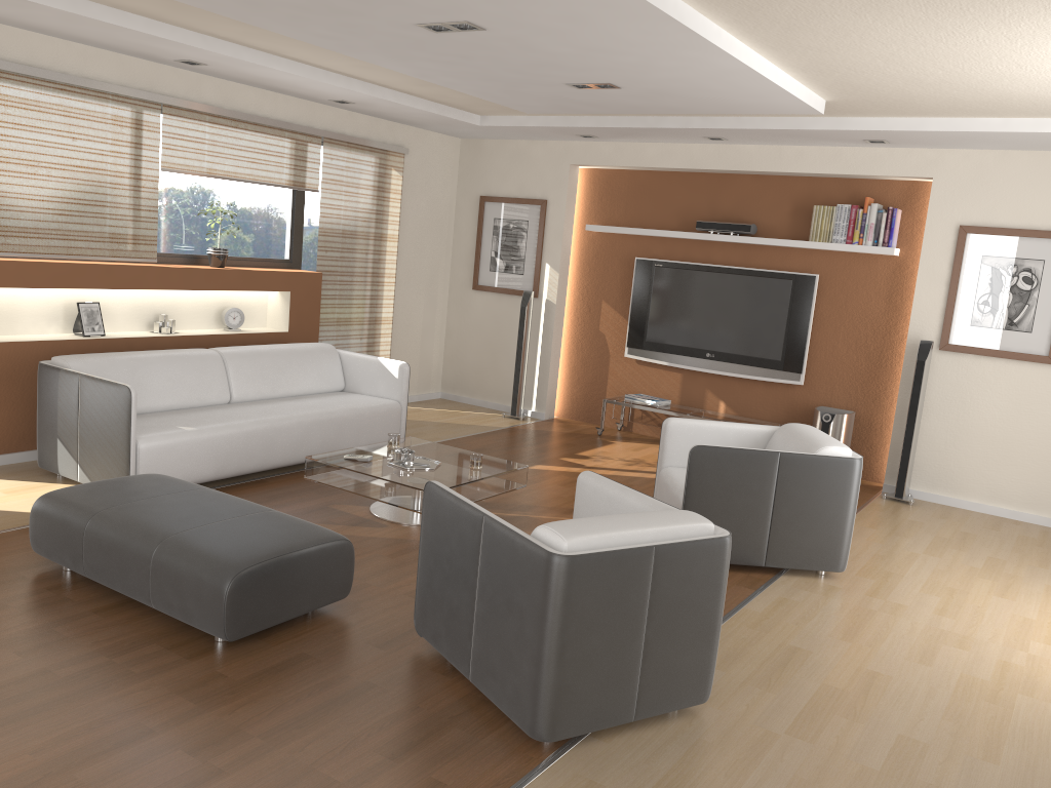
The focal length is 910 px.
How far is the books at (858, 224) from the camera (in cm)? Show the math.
Edges: (862, 209), (854, 244)
Real size ~ 26.9 cm
Apparent size = sqrt((862 - 854)**2 + (244 - 209)**2) = 36 px
Depth = focal length * real size / apparent size = 910 * 26.9 / 36 = 680.0 cm
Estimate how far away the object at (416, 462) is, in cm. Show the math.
Edges: (386, 461), (441, 463)
Real size ~ 30.6 cm
Apparent size = sqrt((441 - 386)**2 + (463 - 461)**2) = 55 px
Depth = focal length * real size / apparent size = 910 * 30.6 / 55 = 506.3 cm
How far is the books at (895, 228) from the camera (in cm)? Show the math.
Edges: (898, 209), (892, 248)
Real size ~ 29.6 cm
Apparent size = sqrt((898 - 892)**2 + (248 - 209)**2) = 39 px
Depth = focal length * real size / apparent size = 910 * 29.6 / 39 = 690.7 cm
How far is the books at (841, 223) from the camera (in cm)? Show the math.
Edges: (843, 204), (838, 243)
Real size ~ 30.1 cm
Apparent size = sqrt((843 - 838)**2 + (243 - 204)**2) = 39 px
Depth = focal length * real size / apparent size = 910 * 30.1 / 39 = 702.3 cm
